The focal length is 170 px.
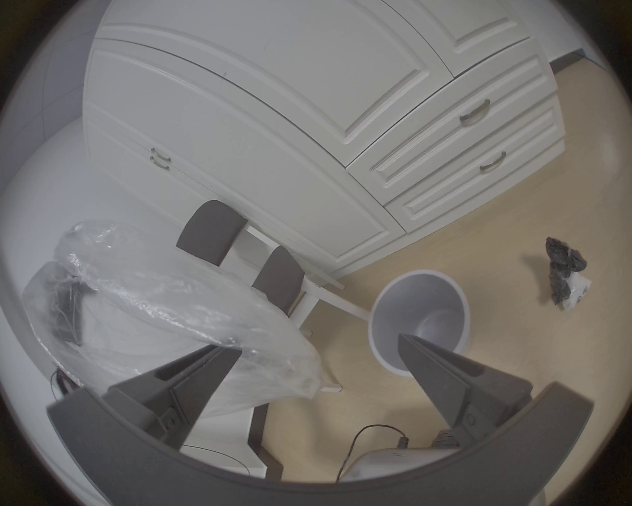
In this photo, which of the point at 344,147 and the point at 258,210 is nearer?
the point at 344,147

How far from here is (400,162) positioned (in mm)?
425

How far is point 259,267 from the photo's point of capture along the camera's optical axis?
3.252 ft

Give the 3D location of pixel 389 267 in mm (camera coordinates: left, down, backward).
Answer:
(-332, 60, -733)

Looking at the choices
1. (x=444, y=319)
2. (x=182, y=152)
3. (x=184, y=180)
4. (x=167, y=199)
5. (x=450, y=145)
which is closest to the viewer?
(x=450, y=145)

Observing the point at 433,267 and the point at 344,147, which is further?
the point at 433,267

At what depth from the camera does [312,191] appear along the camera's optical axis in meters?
0.56

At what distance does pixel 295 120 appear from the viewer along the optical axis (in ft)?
1.27

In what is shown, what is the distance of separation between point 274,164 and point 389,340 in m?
0.61

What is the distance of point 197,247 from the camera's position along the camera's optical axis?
604 mm

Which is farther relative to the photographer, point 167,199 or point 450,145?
point 167,199

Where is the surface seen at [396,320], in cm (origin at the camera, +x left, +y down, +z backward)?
(-22.5, 18.6, -43.3)

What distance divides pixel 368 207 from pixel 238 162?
471mm

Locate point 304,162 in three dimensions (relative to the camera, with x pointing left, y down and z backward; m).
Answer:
(0.035, -0.277, -0.483)

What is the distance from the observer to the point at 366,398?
48.2cm

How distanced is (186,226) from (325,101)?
659 millimetres

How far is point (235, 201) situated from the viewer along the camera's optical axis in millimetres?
628

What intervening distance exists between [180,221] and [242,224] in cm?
46.0

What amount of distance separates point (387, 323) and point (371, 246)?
1.258ft

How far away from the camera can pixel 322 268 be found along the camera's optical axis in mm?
916

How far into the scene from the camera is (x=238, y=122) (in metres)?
0.40

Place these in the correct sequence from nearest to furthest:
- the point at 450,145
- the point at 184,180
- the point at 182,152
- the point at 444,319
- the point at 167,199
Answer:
the point at 450,145
the point at 444,319
the point at 182,152
the point at 184,180
the point at 167,199

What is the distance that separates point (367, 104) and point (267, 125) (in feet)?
0.91
